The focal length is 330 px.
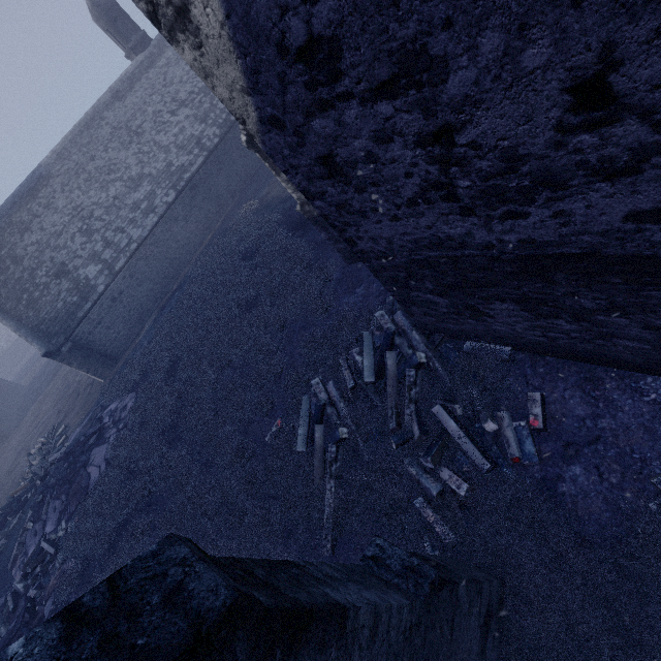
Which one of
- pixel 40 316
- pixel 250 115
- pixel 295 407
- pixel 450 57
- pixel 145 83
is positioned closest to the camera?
pixel 450 57

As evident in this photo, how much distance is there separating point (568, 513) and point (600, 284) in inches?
104

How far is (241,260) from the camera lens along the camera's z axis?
50.2ft

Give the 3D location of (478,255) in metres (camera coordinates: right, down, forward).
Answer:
(1.61, -0.81, 3.59)

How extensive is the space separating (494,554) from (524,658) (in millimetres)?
873

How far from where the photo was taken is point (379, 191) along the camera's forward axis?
3502 millimetres

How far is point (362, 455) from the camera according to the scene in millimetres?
5863

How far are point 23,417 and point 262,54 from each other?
1593 inches

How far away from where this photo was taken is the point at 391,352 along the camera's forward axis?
602 cm

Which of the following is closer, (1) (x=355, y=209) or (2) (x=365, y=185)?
(2) (x=365, y=185)

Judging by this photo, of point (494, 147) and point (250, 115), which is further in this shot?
point (250, 115)

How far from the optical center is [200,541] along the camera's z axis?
7.02 m

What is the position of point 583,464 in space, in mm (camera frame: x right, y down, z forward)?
(3089, 1636, 4043)

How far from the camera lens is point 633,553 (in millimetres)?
3234

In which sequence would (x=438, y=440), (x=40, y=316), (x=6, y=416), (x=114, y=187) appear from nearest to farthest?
(x=438, y=440), (x=40, y=316), (x=114, y=187), (x=6, y=416)

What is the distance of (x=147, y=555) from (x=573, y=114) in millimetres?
3393

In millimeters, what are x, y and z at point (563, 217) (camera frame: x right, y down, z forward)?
(1866, -906, 2648)

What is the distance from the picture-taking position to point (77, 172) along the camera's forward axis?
68.4 ft

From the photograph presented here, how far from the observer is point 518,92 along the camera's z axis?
202 centimetres

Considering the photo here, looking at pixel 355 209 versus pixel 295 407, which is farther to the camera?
pixel 295 407

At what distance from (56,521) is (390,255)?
16618mm

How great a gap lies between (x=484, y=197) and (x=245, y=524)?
6764 mm

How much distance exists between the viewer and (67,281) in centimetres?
1897
